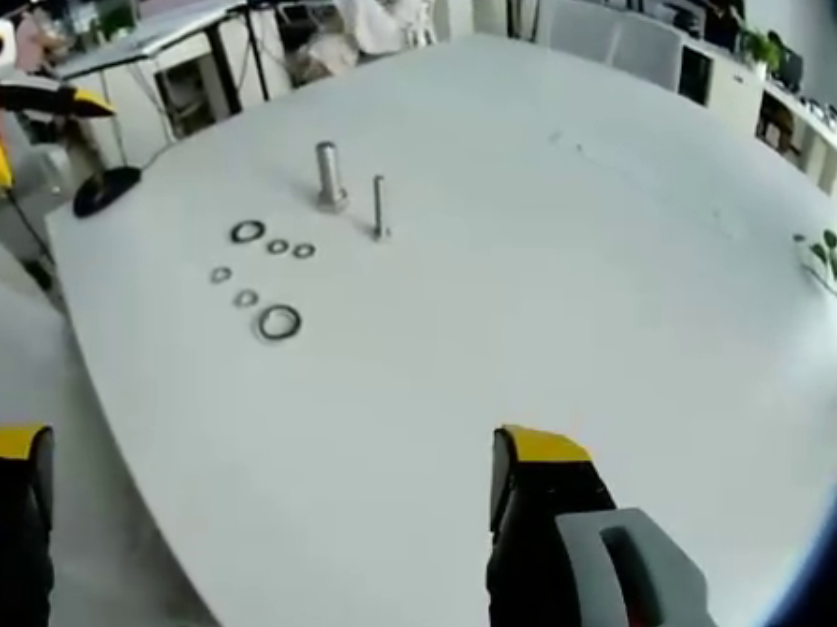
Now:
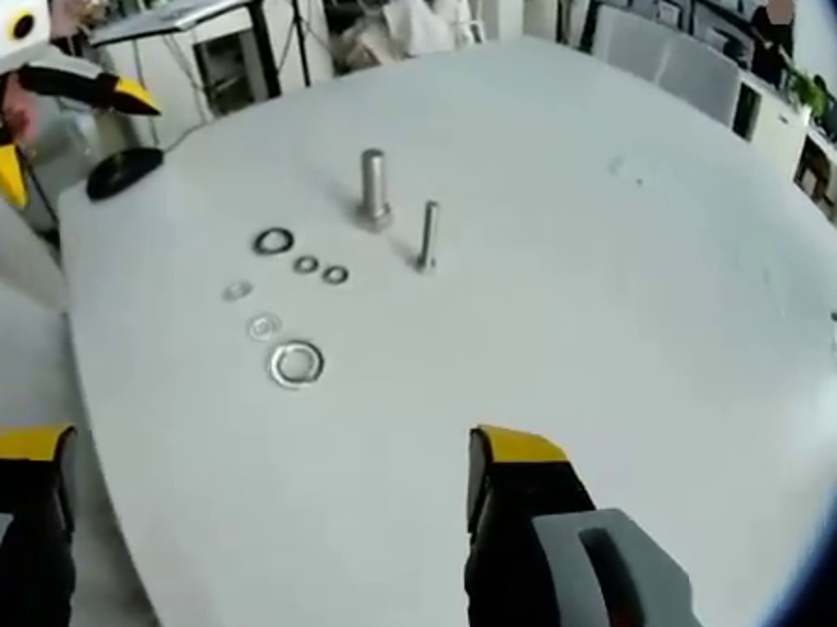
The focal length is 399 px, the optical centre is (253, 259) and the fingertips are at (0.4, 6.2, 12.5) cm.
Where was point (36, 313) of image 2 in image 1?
[40, 318]
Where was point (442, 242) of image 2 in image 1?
[395, 213]
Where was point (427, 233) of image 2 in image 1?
[378, 203]
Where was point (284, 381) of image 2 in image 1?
[267, 338]
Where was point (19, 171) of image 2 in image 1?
[5, 182]
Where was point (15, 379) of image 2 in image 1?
[27, 376]
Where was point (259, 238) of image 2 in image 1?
[234, 230]
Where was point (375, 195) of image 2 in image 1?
[332, 182]
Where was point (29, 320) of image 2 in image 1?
[34, 325]
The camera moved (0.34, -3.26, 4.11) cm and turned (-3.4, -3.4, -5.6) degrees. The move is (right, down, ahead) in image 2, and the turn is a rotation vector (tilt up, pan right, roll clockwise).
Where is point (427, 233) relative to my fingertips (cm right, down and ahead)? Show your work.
Same point in image 1: (378, 203)
Lens distortion: small
Corrected for the turn = (378, 203) rotated by (3.4, 3.4, 5.6) degrees = (412, 191)
Shift in y = 191 - 233 = -42 px
Pixels from centre = 191 - 259 = -68 px
Depth = (focal length * move down - pixels from centre * move ahead) / shift = (399 * (-3.26) - (-68) * 4.11) / (-42) = (-1300.74 - (-279.48)) / (-42) = -1021.26 / (-42) = 24.3 cm
Right of the camera ~ 11.4 cm
Down from the camera ~ -1.7 cm
Offset = (right, down, depth) - fingertips = (11.4, -1.7, 24.3) - (0.4, 6.2, 12.5) = (11.0, -7.9, 11.8) cm
Would closing now pinch that exact spot? no
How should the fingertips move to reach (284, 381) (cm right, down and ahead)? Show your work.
Same point in image 1: (267, 338)
Lens distortion: small
Corrected for the turn = (267, 338) rotated by (3.4, 3.4, 5.6) degrees = (284, 316)
Shift in y = 316 - 381 = -65 px
Pixels from centre = 316 - 259 = 57 px
Depth = (focal length * move down - pixels from centre * move ahead) / shift = (399 * (-3.26) - 57 * 4.11) / (-65) = (-1300.74 - 234.27) / (-65) = -1535.01 / (-65) = 23.6 cm
Right of the camera ~ 1.9 cm
Down from the camera ~ 7.4 cm
Offset = (right, down, depth) - fingertips = (1.9, 7.4, 23.6) - (0.4, 6.2, 12.5) = (1.5, 1.2, 11.1) cm
Would closing now pinch that exact spot? no
